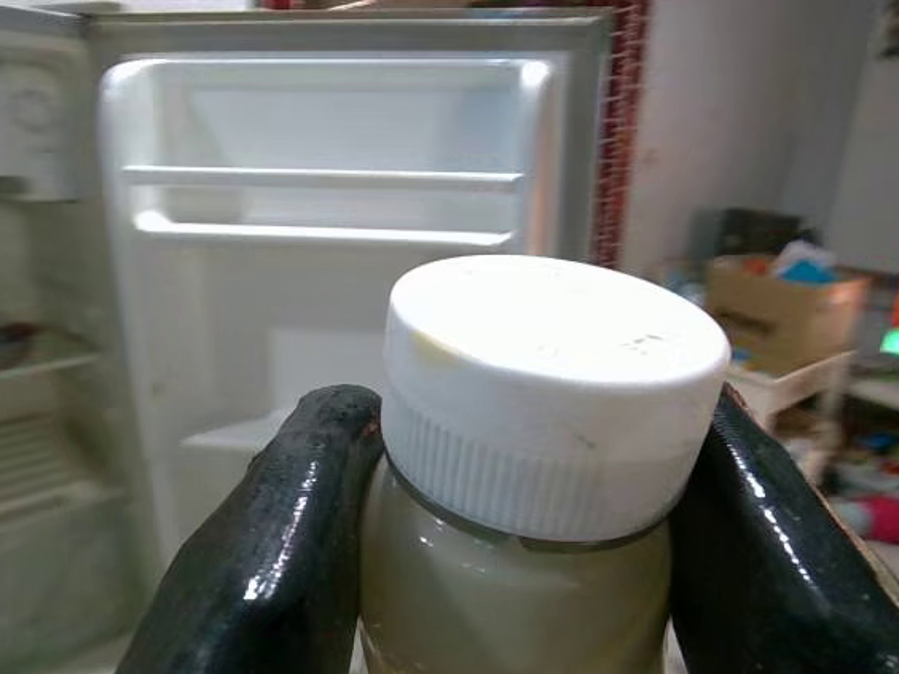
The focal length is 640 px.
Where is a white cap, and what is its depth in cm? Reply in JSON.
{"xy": [557, 383], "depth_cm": 5.7}
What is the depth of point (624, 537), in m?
0.07
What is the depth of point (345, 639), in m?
0.07
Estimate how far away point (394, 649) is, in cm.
7.5
